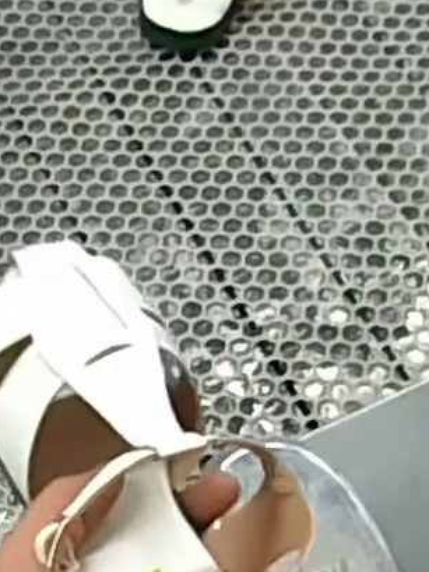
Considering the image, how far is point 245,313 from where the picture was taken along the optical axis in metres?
0.655

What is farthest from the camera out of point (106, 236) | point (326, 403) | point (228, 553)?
point (106, 236)

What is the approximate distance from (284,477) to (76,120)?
0.414 meters

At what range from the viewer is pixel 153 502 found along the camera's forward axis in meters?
0.430

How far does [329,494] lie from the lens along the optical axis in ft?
1.794

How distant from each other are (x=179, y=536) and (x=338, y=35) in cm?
47.9

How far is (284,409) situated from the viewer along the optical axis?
0.617m

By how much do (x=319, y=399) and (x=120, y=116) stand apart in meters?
0.259

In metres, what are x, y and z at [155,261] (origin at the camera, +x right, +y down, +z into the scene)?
(-0.039, -0.016, 0.674)

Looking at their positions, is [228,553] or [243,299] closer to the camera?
[228,553]

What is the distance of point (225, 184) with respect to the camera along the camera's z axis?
27.94 inches

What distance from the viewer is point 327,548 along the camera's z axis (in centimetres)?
53.5

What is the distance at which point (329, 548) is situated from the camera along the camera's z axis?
53.5cm

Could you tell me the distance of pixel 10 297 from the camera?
459 millimetres

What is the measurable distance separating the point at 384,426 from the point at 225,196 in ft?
0.676

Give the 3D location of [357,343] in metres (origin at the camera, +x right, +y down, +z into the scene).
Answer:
(0.089, 0.037, 0.646)

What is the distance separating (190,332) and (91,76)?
8.99 inches

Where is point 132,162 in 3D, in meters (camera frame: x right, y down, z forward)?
(-0.058, -0.085, 0.718)

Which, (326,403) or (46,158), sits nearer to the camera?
(326,403)

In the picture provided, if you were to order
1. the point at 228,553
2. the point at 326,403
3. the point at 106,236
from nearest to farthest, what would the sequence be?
1. the point at 228,553
2. the point at 326,403
3. the point at 106,236

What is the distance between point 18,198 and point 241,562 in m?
0.369

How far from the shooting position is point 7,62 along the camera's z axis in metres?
0.767

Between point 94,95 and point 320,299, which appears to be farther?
point 94,95
